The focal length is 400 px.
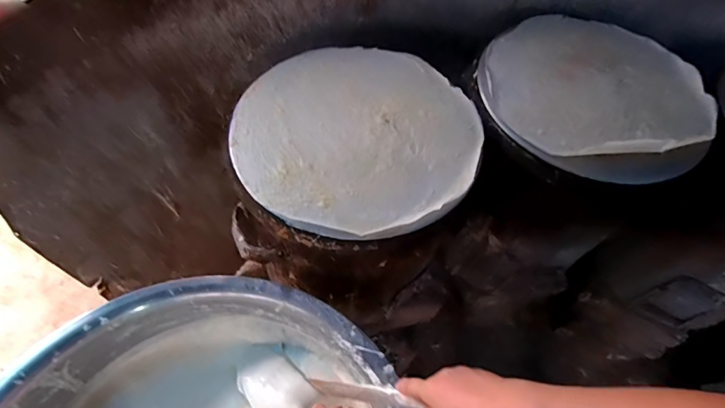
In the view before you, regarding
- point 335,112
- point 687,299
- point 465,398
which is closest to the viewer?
point 465,398

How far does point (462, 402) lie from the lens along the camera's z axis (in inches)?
15.85

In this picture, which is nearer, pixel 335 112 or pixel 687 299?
pixel 335 112

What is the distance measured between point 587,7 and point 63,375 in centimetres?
114.8

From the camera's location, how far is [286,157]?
1.874ft

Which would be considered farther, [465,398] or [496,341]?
[496,341]

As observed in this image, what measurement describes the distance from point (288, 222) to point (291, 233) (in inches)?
0.65

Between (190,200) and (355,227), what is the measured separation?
0.658 m

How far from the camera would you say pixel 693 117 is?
25.43 inches

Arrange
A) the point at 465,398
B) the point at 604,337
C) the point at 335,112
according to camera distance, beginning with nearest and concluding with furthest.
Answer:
the point at 465,398 → the point at 335,112 → the point at 604,337

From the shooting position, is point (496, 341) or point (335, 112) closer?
point (335, 112)

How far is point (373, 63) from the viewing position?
0.718 metres

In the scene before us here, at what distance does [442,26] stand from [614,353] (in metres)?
1.080

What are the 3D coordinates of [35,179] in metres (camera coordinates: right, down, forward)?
(-0.536, -0.040, 0.662)

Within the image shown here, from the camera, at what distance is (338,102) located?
645 mm

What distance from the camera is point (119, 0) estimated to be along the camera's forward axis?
64.1 cm

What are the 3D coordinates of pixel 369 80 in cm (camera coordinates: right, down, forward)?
(1.1, -21.0, 68.7)

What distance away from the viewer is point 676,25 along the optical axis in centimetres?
89.6

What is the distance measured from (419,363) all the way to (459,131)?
0.951m

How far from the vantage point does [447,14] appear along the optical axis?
847mm

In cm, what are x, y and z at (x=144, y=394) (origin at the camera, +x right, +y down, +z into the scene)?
(-32.7, 28.6, 60.6)

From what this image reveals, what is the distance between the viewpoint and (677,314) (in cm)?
94.5

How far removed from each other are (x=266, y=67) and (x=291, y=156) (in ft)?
1.289
